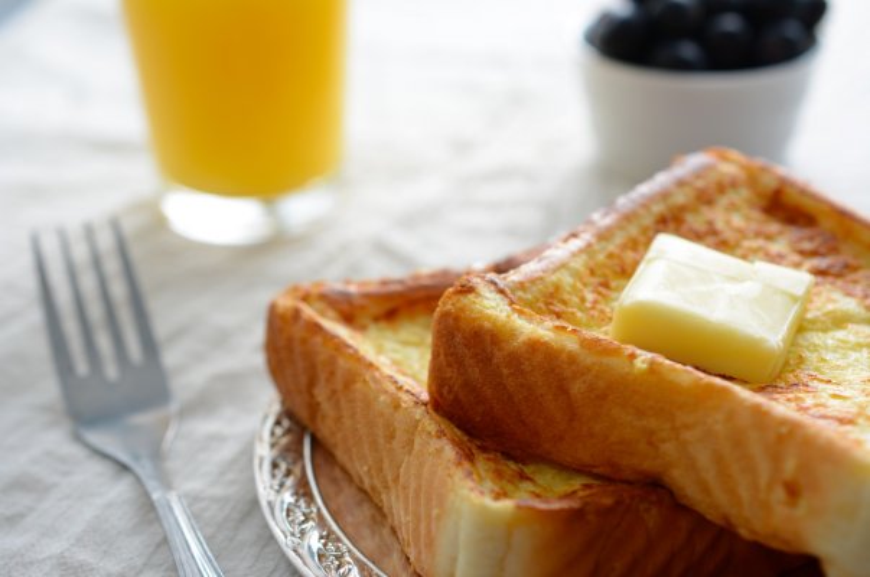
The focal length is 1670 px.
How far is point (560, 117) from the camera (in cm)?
56.0
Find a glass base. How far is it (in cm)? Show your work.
Position in the image: (245, 214)
Endpoints: (166, 218), (335, 205)
Apparent size = √((335 − 166)² + (218 − 205)²) = 169 px
True size ≈ 5.0 cm
Distance = focal length × true size ÷ apparent size = 1670 × 5.0 ÷ 169 = 49.4 cm
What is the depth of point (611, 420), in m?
0.335
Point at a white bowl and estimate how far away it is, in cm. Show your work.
Position in the image: (690, 108)
Endpoints: (592, 114), (800, 106)
Apparent size = √((800 − 592)² + (114 − 106)²) = 208 px
True size ≈ 6.2 cm
Distance = focal length × true size ÷ apparent size = 1670 × 6.2 ÷ 208 = 49.8 cm
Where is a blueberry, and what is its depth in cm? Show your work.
Position in the image: (678, 55)
Endpoints: (649, 55), (706, 56)
Apparent size = √((706 − 649)² + (56 − 55)²) = 57 px
True size ≈ 1.6 cm
Distance = focal length × true size ÷ apparent size = 1670 × 1.6 ÷ 57 = 46.9 cm
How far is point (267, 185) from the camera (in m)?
0.488
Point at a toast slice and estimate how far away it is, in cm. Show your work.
Position in the image: (460, 479)
Endpoints: (270, 332), (811, 574)
Apparent size = √((811 − 270)² + (574 − 332)²) = 593 px
True size ≈ 12.2 cm
Distance = focal length × true size ÷ apparent size = 1670 × 12.2 ÷ 593 = 34.4 cm
